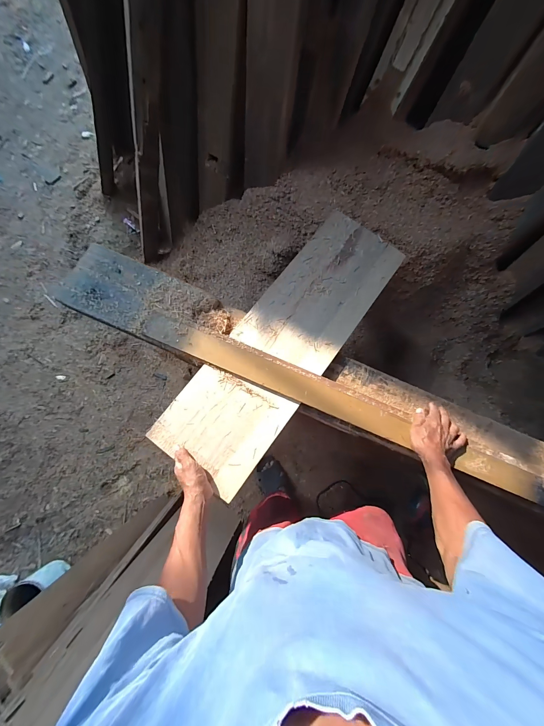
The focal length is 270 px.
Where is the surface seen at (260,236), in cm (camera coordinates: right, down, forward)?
(-4.0, -46.1, 99.5)

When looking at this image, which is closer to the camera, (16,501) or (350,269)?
(350,269)

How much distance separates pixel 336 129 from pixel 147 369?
1281 millimetres

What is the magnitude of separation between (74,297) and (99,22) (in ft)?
3.563

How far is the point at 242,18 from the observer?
618 mm

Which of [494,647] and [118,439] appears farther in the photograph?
[118,439]

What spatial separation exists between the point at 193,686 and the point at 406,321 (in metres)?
1.079

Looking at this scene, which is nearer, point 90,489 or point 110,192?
point 90,489

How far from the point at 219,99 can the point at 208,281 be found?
55.7 centimetres

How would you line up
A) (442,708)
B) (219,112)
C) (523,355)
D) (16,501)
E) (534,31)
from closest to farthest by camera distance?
1. (442,708)
2. (534,31)
3. (219,112)
4. (523,355)
5. (16,501)

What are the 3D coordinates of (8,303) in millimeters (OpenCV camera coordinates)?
(-1440, -325, 1489)

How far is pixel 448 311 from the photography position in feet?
3.395

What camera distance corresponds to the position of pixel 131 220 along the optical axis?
158.1 cm

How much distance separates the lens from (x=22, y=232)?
157.3 centimetres

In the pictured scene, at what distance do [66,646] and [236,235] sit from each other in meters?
1.281

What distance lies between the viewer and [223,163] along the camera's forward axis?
0.933 meters

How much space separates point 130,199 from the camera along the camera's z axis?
1590 mm

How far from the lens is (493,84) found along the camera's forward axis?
0.654 m

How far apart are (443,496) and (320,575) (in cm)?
29.8

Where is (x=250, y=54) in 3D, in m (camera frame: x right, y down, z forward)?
(-0.053, -0.754, 0.665)

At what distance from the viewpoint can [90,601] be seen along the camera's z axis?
2.503 feet

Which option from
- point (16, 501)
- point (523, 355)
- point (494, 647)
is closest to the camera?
point (494, 647)

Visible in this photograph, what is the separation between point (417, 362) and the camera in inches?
43.27
